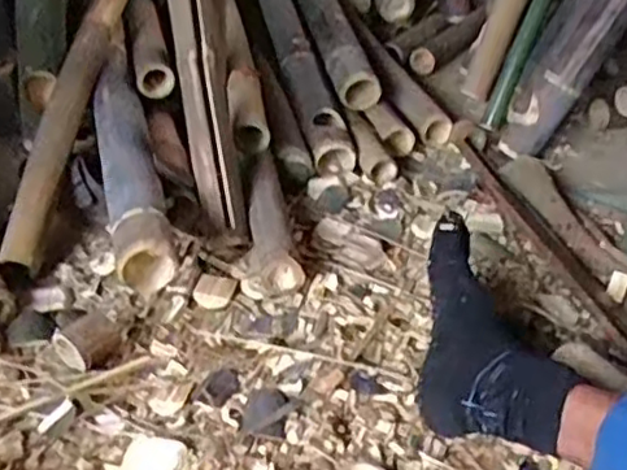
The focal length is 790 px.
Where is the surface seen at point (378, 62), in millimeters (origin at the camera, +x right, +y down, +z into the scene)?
(108, -286, 1312)

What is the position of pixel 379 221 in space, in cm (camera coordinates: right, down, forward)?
(8.6, -1.8, 102.5)

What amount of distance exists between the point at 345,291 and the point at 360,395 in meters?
0.159

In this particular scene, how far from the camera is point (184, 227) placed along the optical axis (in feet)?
3.210

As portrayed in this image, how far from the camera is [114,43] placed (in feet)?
3.769

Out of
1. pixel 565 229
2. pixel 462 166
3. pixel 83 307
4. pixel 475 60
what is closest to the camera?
pixel 83 307

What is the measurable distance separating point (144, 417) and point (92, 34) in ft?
1.865

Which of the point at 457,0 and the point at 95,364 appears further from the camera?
the point at 457,0

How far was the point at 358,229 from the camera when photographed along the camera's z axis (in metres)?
1.012

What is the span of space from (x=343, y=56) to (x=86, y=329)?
0.650 meters

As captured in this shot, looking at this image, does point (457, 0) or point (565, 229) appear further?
point (457, 0)

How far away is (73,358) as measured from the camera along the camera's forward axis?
0.796m

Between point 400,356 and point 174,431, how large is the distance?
0.805ft

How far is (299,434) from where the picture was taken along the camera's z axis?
0.736 m

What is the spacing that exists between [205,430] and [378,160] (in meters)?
0.517

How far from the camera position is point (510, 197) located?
1.070m

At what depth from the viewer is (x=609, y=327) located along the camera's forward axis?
2.902ft

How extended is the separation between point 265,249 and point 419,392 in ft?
0.832

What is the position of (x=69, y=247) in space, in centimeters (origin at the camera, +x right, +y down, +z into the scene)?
(-31.1, 1.6, 99.7)

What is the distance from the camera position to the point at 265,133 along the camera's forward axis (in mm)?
1049

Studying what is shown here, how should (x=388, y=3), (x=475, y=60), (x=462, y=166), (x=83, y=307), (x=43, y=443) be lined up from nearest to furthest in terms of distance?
(x=43, y=443)
(x=83, y=307)
(x=462, y=166)
(x=475, y=60)
(x=388, y=3)

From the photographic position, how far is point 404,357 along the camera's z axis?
2.694 ft

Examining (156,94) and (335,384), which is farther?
(156,94)
